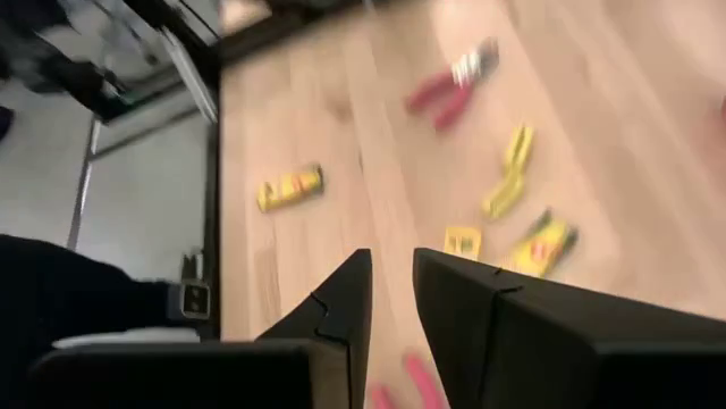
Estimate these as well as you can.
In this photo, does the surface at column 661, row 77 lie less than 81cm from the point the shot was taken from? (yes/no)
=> Yes.
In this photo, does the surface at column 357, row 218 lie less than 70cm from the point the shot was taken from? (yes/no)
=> Yes.
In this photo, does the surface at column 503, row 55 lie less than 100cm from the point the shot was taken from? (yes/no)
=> Yes.
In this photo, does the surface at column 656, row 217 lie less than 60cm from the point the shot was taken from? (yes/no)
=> Yes.
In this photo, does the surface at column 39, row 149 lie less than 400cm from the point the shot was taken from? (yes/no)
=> Yes.
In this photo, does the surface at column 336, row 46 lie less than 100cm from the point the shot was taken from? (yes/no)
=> Yes.
